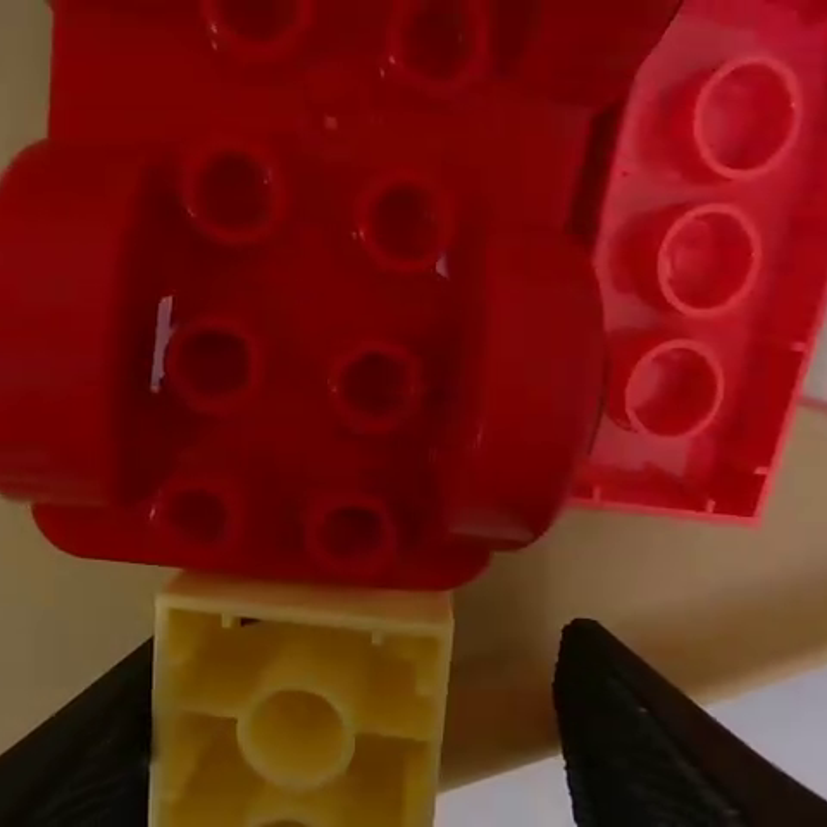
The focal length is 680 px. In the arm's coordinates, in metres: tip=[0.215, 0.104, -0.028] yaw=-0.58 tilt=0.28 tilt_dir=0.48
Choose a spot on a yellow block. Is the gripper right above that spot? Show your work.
Yellow block: at (293, 733)
Spot straight below the gripper: (376, 664)
Gap right in the image ~ -0.013 m
Gap up in the image ~ 0.007 m, ignoring height (the point only appears below the landing spot because of the viewpoint)
Image right, in the arm's axes = (cos(yaw), sin(yaw)) = (cos(-0.58), sin(-0.58)) = (0.836, -0.548)
Image up, in the arm's axes = (-sin(yaw), cos(yaw)) = (0.548, 0.836)
Move = gap right * image right + gap up * image up = -0.013 * (0.836, -0.548) + 0.007 * (0.548, 0.836) = (-0.007, 0.013) m
Target = tip + move = (0.215, 0.104) + (-0.007, 0.013) = (0.208, 0.117) m
Distance to move = sqrt((-0.007)**2 + 0.013**2) = 0.015 m
Lined up (within 0.02 m)? 0.015 < 0.02, so yes
